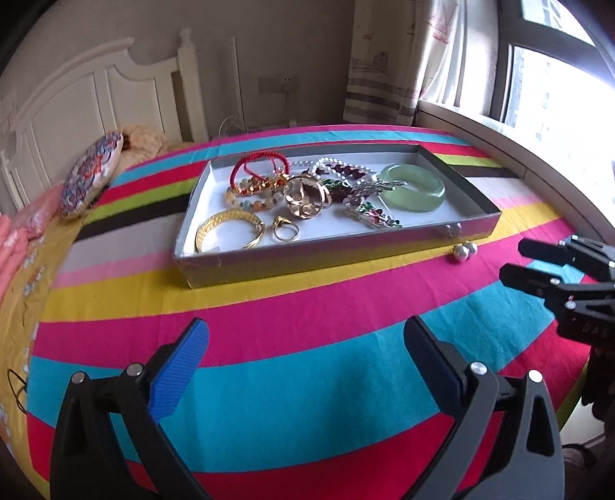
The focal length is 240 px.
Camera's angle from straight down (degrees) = 45
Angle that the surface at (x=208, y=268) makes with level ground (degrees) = 89
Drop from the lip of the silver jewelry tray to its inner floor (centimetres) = 2.9
